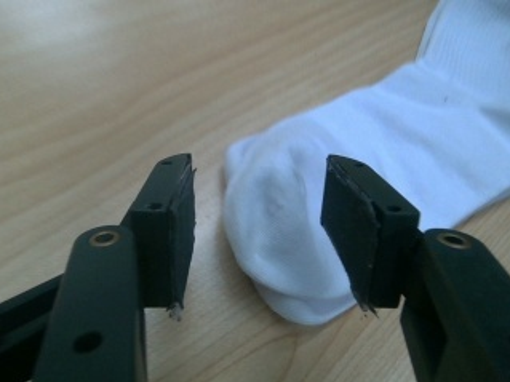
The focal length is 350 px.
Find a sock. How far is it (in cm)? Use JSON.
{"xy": [450, 127], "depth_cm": 18.3}
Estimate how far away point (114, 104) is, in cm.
16.6
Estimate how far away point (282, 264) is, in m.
0.121
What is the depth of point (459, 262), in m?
0.065
